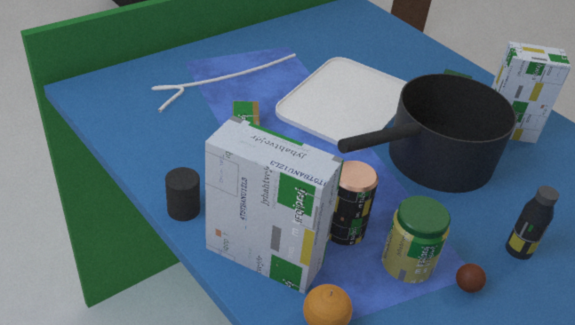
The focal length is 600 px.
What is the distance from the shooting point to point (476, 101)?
3.609 feet

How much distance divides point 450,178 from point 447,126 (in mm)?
192

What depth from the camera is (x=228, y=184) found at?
2.534 ft

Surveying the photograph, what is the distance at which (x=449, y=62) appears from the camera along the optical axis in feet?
4.44

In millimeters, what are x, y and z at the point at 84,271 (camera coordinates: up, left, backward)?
(-279, 519, -1533)

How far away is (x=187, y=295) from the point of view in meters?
1.69

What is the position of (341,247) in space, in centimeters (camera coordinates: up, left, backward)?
(-12.9, -8.3, -90.4)

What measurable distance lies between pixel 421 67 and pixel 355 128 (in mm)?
300

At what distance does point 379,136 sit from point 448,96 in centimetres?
28.1

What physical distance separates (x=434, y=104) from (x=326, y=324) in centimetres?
54.5

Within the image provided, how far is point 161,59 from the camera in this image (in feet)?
4.11

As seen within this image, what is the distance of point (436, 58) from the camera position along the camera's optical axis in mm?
1362

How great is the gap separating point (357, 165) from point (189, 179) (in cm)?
24.9

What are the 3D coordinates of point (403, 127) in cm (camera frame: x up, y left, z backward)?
(5.6, -18.5, -94.5)

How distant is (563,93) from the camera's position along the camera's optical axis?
267.6cm

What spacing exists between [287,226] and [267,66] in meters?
0.58

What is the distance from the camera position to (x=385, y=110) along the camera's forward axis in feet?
3.88

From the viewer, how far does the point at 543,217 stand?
85.6 cm
